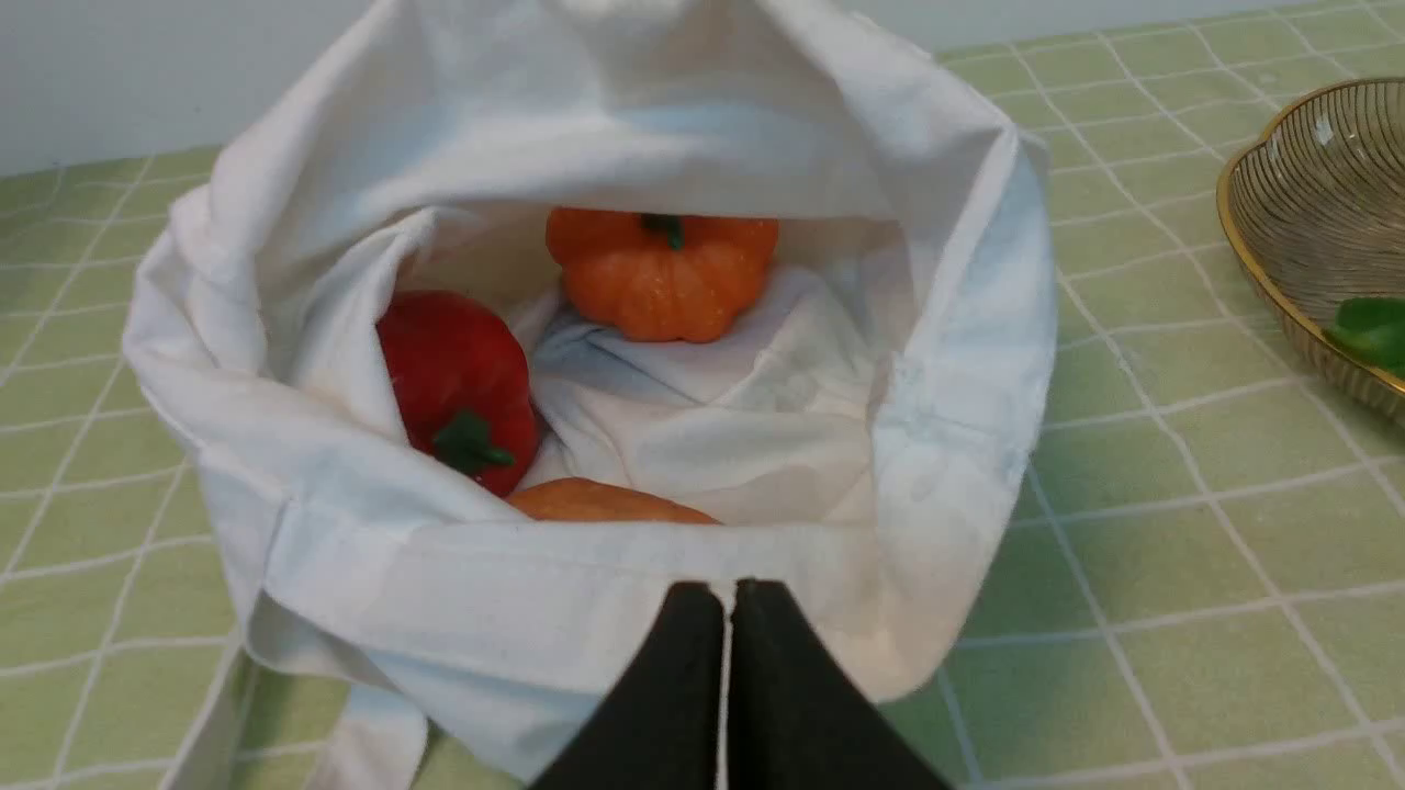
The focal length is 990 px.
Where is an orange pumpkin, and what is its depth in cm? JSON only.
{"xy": [665, 272], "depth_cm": 27.3}
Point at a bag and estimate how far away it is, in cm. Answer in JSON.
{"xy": [836, 429], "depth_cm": 29.6}
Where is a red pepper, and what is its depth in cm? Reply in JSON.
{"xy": [456, 360], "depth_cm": 25.3}
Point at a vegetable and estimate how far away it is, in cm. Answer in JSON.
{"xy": [573, 497], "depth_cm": 26.0}
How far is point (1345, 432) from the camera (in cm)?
31.0
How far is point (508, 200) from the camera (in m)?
0.228
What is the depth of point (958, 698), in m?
0.251
